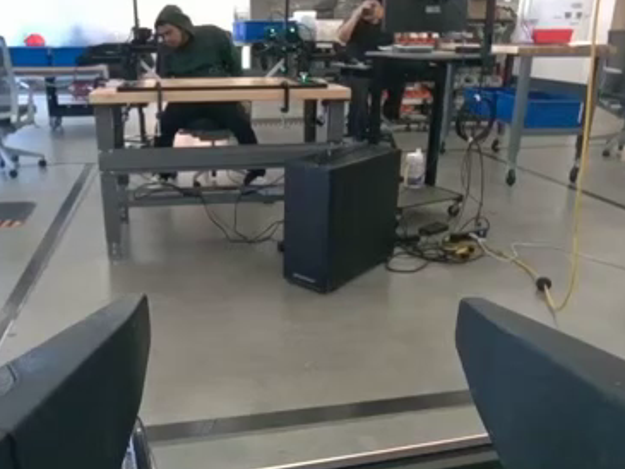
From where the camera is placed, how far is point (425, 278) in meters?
2.236

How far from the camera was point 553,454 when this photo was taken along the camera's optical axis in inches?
3.27

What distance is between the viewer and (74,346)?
0.077 metres

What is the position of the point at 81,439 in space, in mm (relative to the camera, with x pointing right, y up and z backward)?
(-31, -28, -72)

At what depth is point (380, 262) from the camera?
2315 millimetres

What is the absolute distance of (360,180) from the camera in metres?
2.143

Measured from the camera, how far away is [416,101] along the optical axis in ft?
10.795

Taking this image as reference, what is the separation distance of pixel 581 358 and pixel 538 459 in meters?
0.017

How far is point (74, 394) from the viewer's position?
0.230ft

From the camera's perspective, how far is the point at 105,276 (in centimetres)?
213.7

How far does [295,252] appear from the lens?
208.1 centimetres

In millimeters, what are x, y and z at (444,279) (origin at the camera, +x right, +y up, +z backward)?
(506, -175, -2228)

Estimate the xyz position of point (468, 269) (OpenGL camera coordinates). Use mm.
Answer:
(622, -140, -2322)

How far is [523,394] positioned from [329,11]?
3.843m
